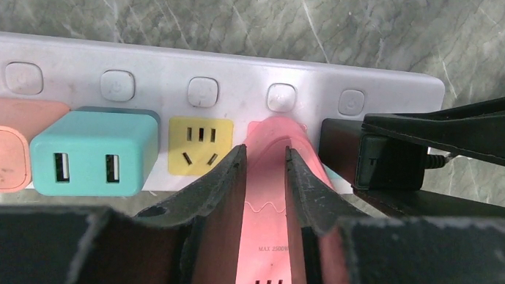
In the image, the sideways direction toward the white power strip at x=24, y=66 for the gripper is left.
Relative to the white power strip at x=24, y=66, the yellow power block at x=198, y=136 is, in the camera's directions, 8 centimetres to the right, 3 centimetres down and 2 centimetres forward.
